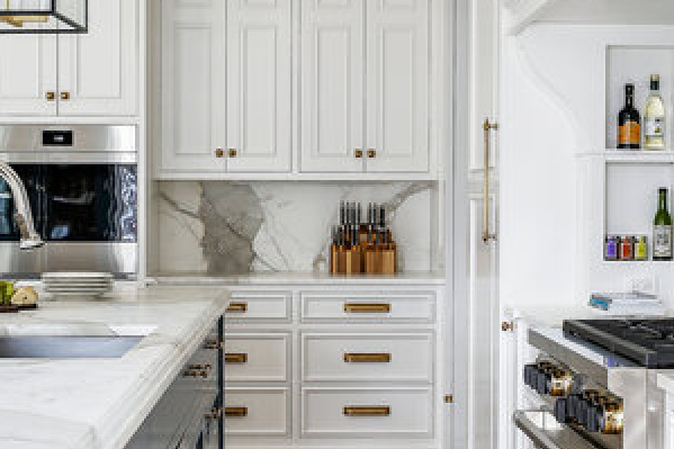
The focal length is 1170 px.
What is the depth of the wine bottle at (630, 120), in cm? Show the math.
Opposite edges: (629, 82), (629, 150)
Physical span ≈ 22.0 cm
Span in pixels = 150 - 82 = 68 px
Depth = focal length × physical span / span in pixels = 1170 × 22.0 / 68 = 378.5 cm
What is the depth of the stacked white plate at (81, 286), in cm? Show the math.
Opposite edges: (40, 287), (114, 285)
Physical span ≈ 23.6 cm
Span in pixels = √((114 - 40)² + (287 - 285)²) = 74 px
Depth = focal length × physical span / span in pixels = 1170 × 23.6 / 74 = 373.1 cm
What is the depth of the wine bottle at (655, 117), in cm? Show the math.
Opposite edges: (654, 74), (653, 151)
Physical span ≈ 24.9 cm
Span in pixels = √((654 - 653)² + (151 - 74)²) = 77 px
Depth = focal length × physical span / span in pixels = 1170 × 24.9 / 77 = 378.4 cm
